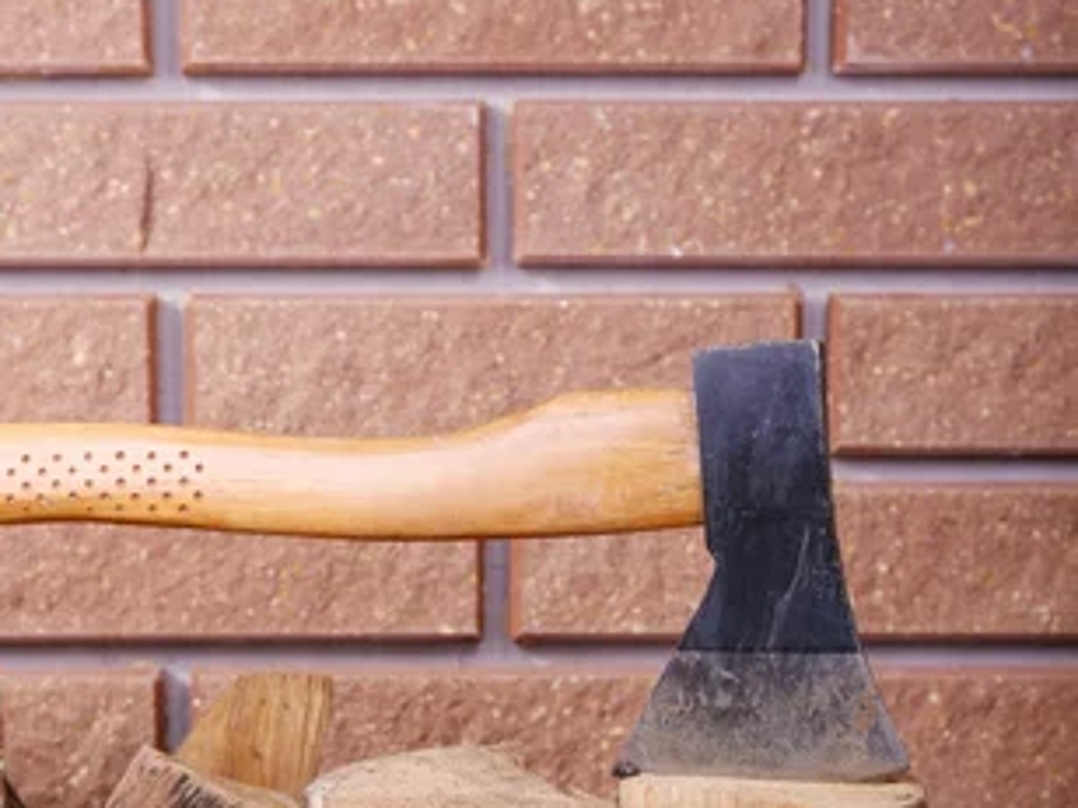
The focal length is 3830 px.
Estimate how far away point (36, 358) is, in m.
1.582
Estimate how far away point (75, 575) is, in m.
1.600
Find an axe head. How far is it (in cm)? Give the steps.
Location: (768, 596)
Endpoints: (764, 344), (771, 778)
Apparent size = sqrt((771 - 764)^2 + (778 - 344)^2) = 434 px
True size ≈ 14.7 cm
Distance from the camera = focal length * true size / apparent size = 3830 * 14.7 / 434 = 129.7 cm
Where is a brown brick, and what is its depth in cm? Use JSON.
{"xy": [173, 187], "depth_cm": 157.3}
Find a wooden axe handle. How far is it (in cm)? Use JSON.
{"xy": [246, 477], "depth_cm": 132.1}
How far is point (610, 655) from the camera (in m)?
1.614
